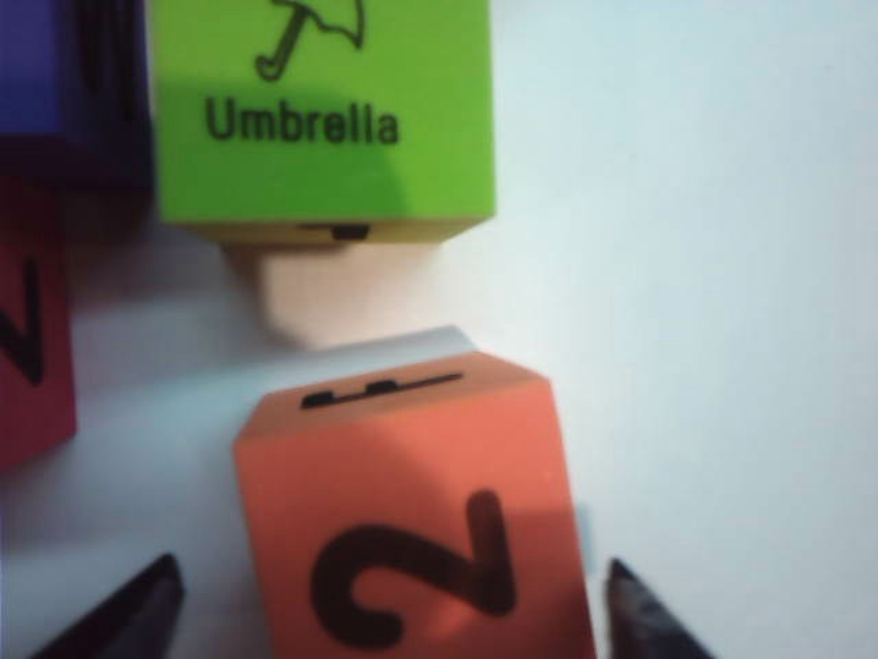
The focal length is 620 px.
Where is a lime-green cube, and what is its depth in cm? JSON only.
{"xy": [318, 120], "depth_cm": 9.3}
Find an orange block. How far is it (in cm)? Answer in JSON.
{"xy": [406, 490], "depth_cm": 9.2}
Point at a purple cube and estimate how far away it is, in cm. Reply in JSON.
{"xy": [74, 99], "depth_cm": 9.2}
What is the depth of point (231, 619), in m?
0.142
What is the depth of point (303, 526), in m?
0.090
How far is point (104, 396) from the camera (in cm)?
13.5
